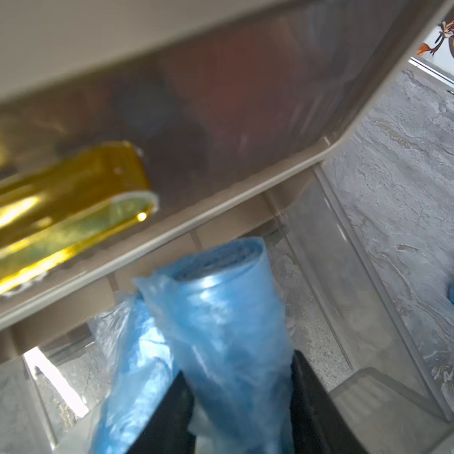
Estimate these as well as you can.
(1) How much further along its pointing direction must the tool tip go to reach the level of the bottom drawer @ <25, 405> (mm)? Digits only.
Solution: 56
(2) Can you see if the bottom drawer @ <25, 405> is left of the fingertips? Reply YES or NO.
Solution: YES
